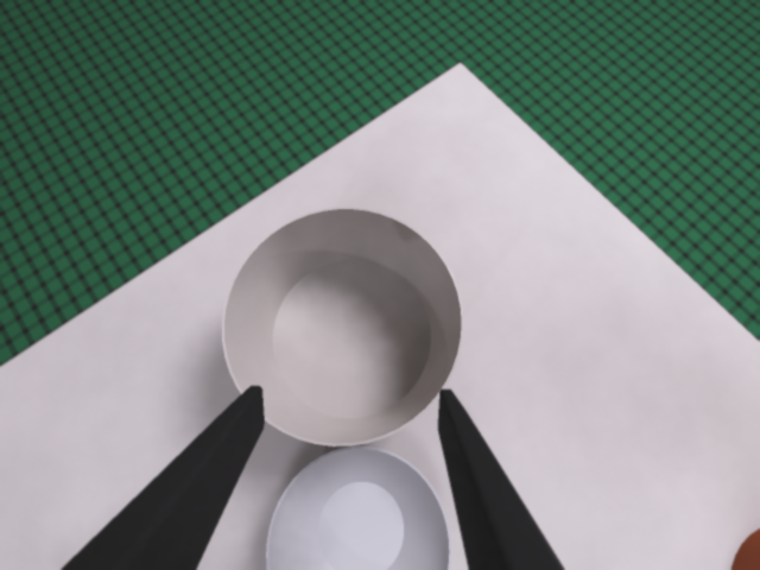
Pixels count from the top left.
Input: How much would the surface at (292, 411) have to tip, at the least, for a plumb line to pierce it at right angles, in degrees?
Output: About 84 degrees
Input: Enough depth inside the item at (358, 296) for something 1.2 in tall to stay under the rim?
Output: Yes
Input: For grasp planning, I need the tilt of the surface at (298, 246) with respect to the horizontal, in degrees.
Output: About 85 degrees
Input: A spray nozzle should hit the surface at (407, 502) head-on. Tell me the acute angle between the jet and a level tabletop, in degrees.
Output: About 50 degrees
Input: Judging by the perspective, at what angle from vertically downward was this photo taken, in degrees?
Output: About 16 degrees
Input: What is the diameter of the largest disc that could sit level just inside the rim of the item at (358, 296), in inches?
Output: About 4.8 in
